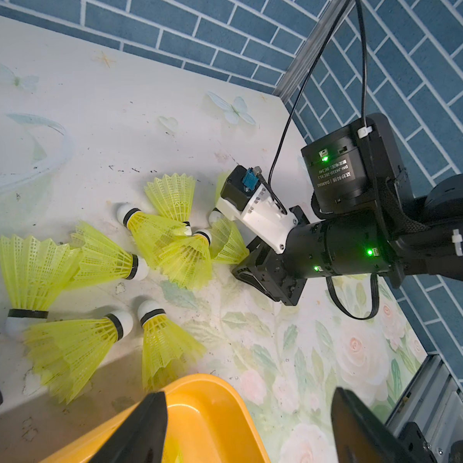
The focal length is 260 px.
If someone said the camera shows the neon shuttlecock seen at (70, 346) on the gripper's left, would you agree or disagree?
a) disagree
b) agree
b
In the camera view, is neither 'the gripper is right of the neon shuttlecock seen at (70, 346)' nor 'the neon shuttlecock seen at (70, 346) is left of the gripper' false?
a) no
b) yes
b
